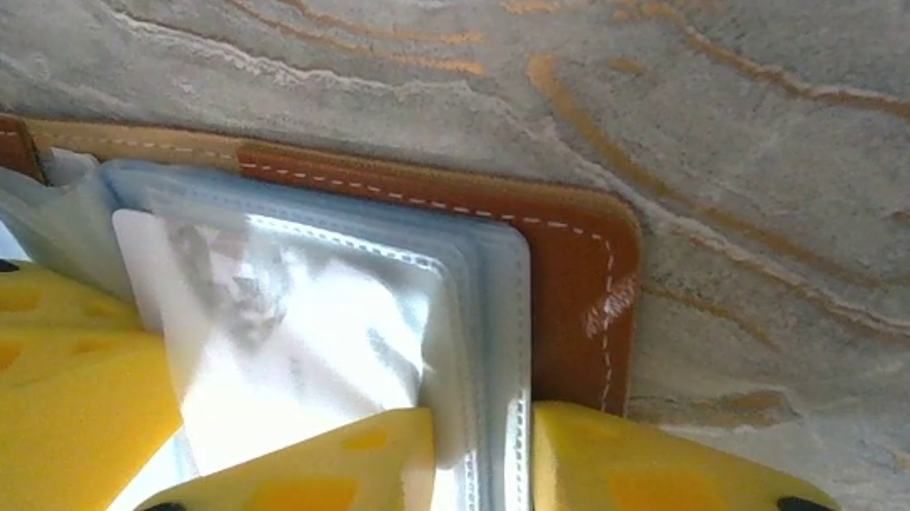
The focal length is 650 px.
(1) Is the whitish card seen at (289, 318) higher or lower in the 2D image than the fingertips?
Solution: Higher.
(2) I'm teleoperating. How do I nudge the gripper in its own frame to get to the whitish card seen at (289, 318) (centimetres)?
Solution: Left 2.8 cm, then up 1.3 cm, then forward 0.9 cm.
